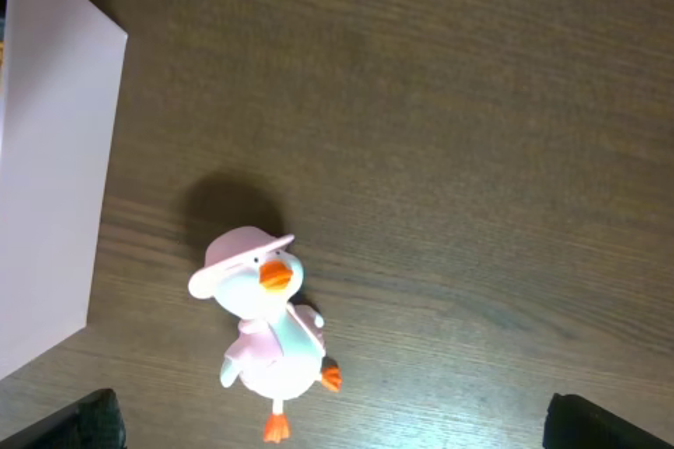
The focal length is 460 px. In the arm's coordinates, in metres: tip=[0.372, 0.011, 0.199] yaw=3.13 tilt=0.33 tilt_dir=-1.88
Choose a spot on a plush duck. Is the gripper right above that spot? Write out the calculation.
Plush duck: pixel (249, 276)
Going straight down, the gripper lands at: (310, 267)
Error right in the picture ~ -0.034 m
Error up in the picture ~ 0.004 m
Picture right, in the arm's axes = (cos(yaw), sin(yaw)) = (cos(3.13), sin(3.13)) = (-1.000, 0.012)
Picture up, in the arm's axes = (-sin(yaw), cos(yaw)) = (-0.012, -1.000)
Move = error right * picture right + error up * picture up = -0.034 * (-1.000, 0.012) + 0.004 * (-0.012, -1.000) = (0.034, -0.004) m
Target = tip + move = (0.372, 0.011) + (0.034, -0.004) = (0.406, 0.007) m
Distance to move = sqrt(0.034**2 + (-0.004)**2) = 0.034 m
Lined up (within 0.02 m)? 0.034 >= 0.02, so no
